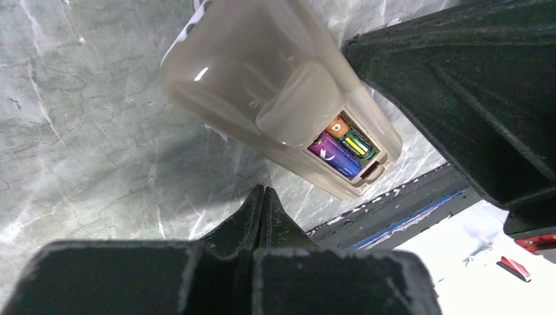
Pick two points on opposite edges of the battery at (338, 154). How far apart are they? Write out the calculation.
Actual span ~ 1.0 cm
Opposite edges: (329, 164), (344, 148)
Span in the image = sqrt((344 - 329)**2 + (164 - 148)**2) = 22 px
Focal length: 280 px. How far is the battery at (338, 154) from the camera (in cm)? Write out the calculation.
Depth = focal length * actual span / span in the image = 280 * 1.0 / 22 = 12.7 cm
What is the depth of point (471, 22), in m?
0.078
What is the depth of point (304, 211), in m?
0.186
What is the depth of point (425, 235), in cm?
34.9
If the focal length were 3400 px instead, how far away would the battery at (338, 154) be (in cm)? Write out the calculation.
Depth = focal length * actual span / span in the image = 3400 * 1.0 / 22 = 154.5 cm
